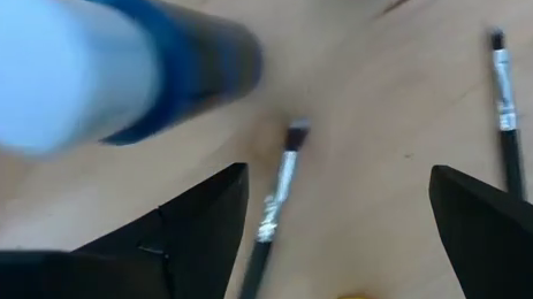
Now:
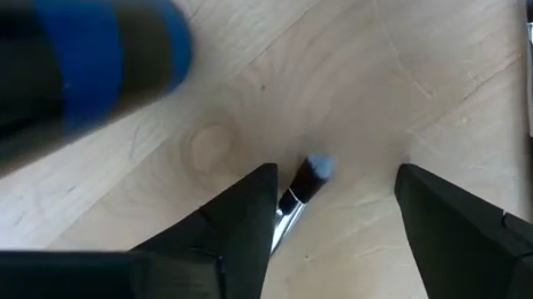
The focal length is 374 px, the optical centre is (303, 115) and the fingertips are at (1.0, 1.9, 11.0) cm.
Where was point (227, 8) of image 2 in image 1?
[287, 37]
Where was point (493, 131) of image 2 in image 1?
[472, 125]
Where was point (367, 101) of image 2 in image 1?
[382, 102]
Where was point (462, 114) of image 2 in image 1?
[449, 112]
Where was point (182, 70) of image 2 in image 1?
[254, 80]
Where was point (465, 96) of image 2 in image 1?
[451, 99]
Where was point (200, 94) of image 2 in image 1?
[265, 96]
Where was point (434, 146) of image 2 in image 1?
[431, 135]
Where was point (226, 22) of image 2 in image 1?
[286, 46]
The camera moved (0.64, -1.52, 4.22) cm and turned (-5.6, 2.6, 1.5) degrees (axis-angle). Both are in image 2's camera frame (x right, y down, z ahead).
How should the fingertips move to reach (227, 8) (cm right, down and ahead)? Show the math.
Match in image 1: (287, 37)
Lens distortion: small
Without the rotation = (287, 37) rotated by (5.6, -2.6, -1.5) degrees = (267, -2)
Parallax in x = 267 - 227 = 40 px
Pixels from centre = 267 - 303 = -36 px
Depth = (focal length · move right - pixels from centre · move ahead) / parallax = (374 · 0.64 - (-36) · 4.22) / 40 = (239.36 - (-151.92)) / 40 = 391.28 / 40 = 9.8 cm
Right of the camera = (x - centre x) · depth / focal length = (227 - 303) · 9.8 / 374 = -2.0 cm
Down from the camera = (y - centre y) · depth / focal length = (8 - 115) · 9.8 / 374 = -2.8 cm
From the fingertips = (right, down, depth) - fingertips = (-2.0, -2.8, 9.8) - (1.0, 1.9, 11.0) = (-3.0, -4.7, -1.2) cm
Is that point where the fingertips would close? no
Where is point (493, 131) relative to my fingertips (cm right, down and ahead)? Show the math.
Match in image 1: (472, 125)
Lens distortion: small
Without the rotation = (472, 125) rotated by (5.6, -2.6, -1.5) degrees = (452, 84)
Parallax in y = 84 - 131 = -47 px
Pixels from centre = 84 - 115 = -31 px
Depth = (focal length · move down - pixels from centre · move ahead) / parallax = (374 · (-1.52) - (-31) · 4.22) / (-47) = (-568.48 - (-130.82)) / (-47) = -437.66 / (-47) = 9.3 cm
Right of the camera = (x - centre x) · depth / focal length = (493 - 303) · 9.3 / 374 = 4.7 cm
Down from the camera = (y - centre y) · depth / focal length = (131 - 115) · 9.3 / 374 = 0.4 cm
From the fingertips = (right, down, depth) - fingertips = (4.7, 0.4, 9.3) - (1.0, 1.9, 11.0) = (3.7, -1.5, -1.7) cm
Is that point where the fingertips would close? no
